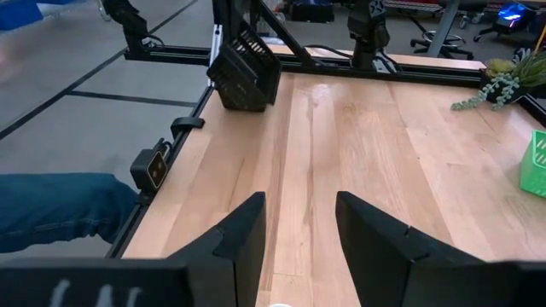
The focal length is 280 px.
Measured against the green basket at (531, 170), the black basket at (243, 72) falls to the left in the image.
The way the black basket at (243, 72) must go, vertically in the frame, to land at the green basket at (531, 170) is down.
